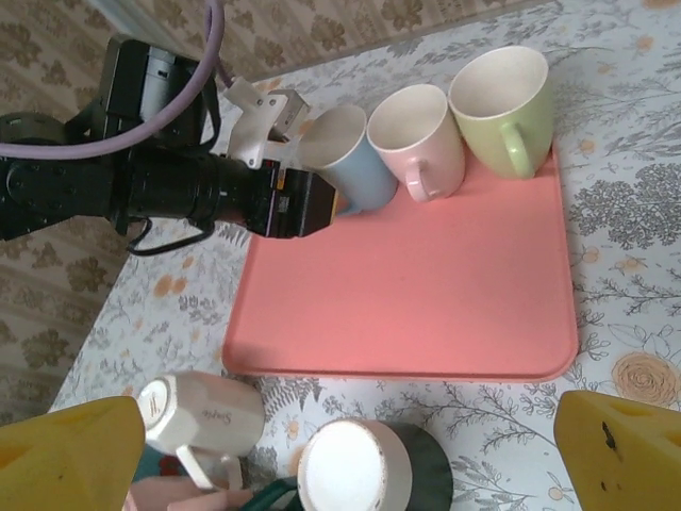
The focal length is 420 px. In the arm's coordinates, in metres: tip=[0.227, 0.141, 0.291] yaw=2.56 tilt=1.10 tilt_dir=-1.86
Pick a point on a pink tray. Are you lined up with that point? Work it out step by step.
Pink tray: at (426, 298)
Where the gripper would land if lowered vertically: (540, 489)
Gap right in the picture ≈ -0.061 m
Gap up in the picture ≈ 0.167 m
Picture right, in the arm's axes = (cos(yaw), sin(yaw)) = (cos(2.56), sin(2.56)) = (-0.836, 0.549)
Picture up, in the arm's axes = (-sin(yaw), cos(yaw)) = (-0.549, -0.836)
Move = gap right × picture right + gap up × picture up = -0.061 × (-0.836, 0.549) + 0.167 × (-0.549, -0.836) = (-0.041, -0.173) m
Goal = tip + move = (0.227, 0.141) + (-0.041, -0.173) = (0.186, -0.032) m
Distance to move = √((-0.041)² + (-0.173)²) = 0.178 m
Lined up (within 0.02 m)? 0.178 ≥ 0.02, so no
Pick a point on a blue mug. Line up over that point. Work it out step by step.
Blue mug: at (352, 161)
Where the gripper would land if lowered vertically: (540, 489)
Gap right in the picture ≈ -0.085 m
Gap up in the picture ≈ 0.283 m
Picture right, in the arm's axes = (cos(yaw), sin(yaw)) = (cos(2.56), sin(2.56)) = (-0.836, 0.549)
Picture up, in the arm's axes = (-sin(yaw), cos(yaw)) = (-0.549, -0.836)
Move = gap right × picture right + gap up × picture up = -0.085 × (-0.836, 0.549) + 0.283 × (-0.549, -0.836) = (-0.084, -0.283) m
Goal = tip + move = (0.227, 0.141) + (-0.084, -0.283) = (0.143, -0.142) m
Distance to move = √((-0.084)² + (-0.283)²) = 0.295 m
Lined up to begin with (within 0.02 m)? 0.295 ≥ 0.02, so no
